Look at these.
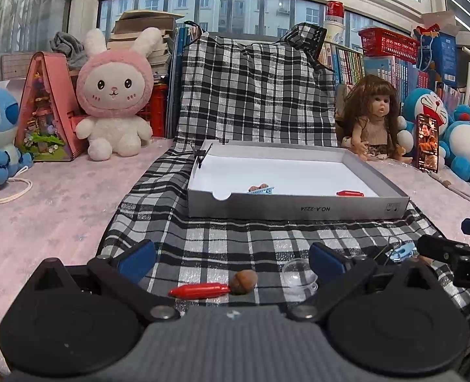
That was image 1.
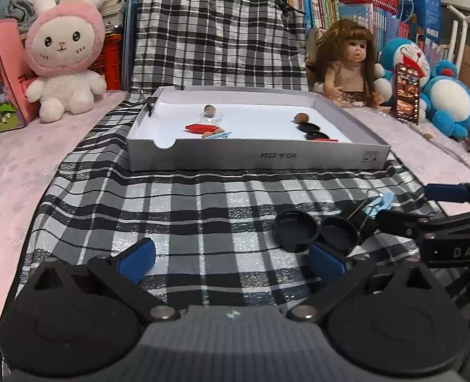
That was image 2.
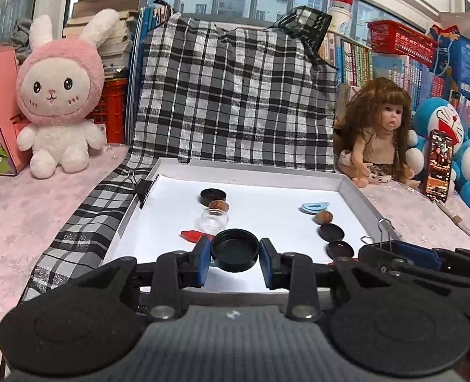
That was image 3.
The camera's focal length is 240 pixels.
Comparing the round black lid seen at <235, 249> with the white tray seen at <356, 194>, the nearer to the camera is the round black lid.
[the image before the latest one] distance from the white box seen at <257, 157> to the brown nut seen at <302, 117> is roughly 16.2 cm
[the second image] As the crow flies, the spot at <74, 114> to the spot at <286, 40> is 47.8 cm.
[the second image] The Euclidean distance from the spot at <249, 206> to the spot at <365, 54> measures 51.2 cm.
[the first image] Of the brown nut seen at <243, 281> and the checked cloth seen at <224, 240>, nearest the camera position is the brown nut.
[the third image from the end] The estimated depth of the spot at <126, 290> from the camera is 6.9 cm.
